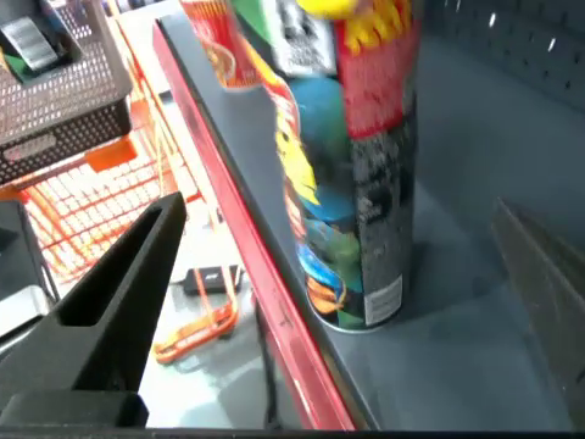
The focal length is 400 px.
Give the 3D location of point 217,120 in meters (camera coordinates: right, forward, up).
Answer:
(-0.081, 0.446, 0.110)

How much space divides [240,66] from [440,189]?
0.858 feet

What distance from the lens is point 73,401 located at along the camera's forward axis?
2.42 inches

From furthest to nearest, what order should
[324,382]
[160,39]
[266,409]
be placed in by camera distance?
[266,409] → [160,39] → [324,382]

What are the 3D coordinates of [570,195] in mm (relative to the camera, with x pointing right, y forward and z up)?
(210, 288, 18)

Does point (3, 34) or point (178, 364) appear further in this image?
point (178, 364)

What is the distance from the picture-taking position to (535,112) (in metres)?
0.353

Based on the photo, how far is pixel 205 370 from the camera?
1242 mm

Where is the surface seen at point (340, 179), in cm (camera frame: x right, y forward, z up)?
(2.0, 15.8, 1.6)

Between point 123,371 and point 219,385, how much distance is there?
1.225 metres

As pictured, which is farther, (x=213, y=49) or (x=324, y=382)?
(x=213, y=49)

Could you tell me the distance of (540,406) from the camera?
212 mm

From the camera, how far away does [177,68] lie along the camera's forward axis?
55.1 centimetres

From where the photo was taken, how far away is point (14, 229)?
554 mm

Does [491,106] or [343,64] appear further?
[491,106]

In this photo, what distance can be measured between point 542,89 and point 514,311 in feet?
0.784

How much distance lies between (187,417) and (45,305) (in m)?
0.842

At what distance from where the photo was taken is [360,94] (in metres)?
0.129

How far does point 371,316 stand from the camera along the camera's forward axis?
24.0cm

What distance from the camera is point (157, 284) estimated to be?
0.101 meters

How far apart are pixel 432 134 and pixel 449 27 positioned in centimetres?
18.1

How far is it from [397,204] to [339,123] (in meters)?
0.057

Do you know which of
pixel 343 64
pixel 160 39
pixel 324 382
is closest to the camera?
pixel 343 64
